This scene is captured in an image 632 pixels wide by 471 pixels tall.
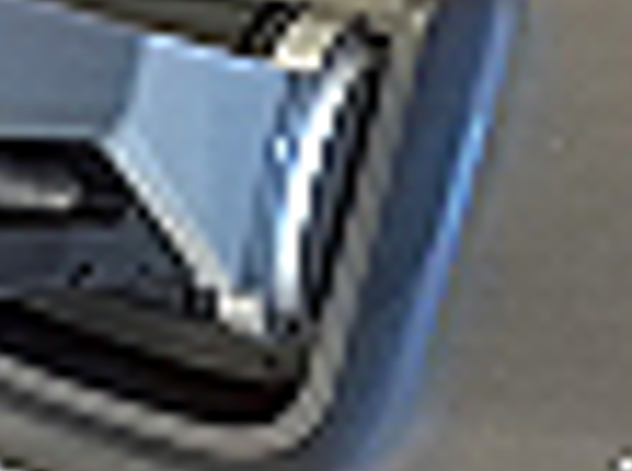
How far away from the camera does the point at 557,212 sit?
0.389 meters

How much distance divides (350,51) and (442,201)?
0.210 ft

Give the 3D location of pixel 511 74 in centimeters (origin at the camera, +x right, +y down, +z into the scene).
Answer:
(7.0, -5.9, 39.3)

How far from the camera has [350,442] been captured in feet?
1.308

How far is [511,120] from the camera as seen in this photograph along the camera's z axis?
39.3 centimetres

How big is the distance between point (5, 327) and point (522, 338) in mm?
224

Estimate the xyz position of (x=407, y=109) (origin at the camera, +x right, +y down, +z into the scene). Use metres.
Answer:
(0.031, -0.045, 0.372)

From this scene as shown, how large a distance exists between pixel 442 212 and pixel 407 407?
0.242 ft

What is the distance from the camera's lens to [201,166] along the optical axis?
12.19 inches

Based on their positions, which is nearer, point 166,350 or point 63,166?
point 63,166

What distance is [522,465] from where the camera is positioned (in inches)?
15.28

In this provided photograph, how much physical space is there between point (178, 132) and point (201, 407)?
156 mm

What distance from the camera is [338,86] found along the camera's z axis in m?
0.352

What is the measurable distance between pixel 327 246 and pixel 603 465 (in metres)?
0.121

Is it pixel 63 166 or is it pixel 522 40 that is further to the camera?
pixel 522 40

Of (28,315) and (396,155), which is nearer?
(396,155)

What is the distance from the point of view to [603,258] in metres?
0.385

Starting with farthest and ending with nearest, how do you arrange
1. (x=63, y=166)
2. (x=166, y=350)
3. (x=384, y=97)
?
(x=166, y=350) → (x=384, y=97) → (x=63, y=166)

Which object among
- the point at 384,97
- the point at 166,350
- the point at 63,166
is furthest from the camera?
the point at 166,350

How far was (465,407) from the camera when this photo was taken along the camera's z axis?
1.287ft

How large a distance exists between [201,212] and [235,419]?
0.118 metres

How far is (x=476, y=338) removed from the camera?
0.392 m

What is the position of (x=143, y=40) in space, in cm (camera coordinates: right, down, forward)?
(-4.6, -5.2, 27.2)
